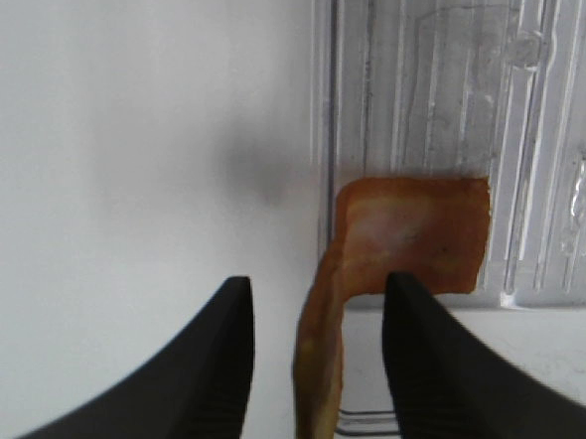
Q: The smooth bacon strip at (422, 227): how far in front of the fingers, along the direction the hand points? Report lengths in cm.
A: 4.8 cm
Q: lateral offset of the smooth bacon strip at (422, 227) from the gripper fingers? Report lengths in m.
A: 0.037 m to the right
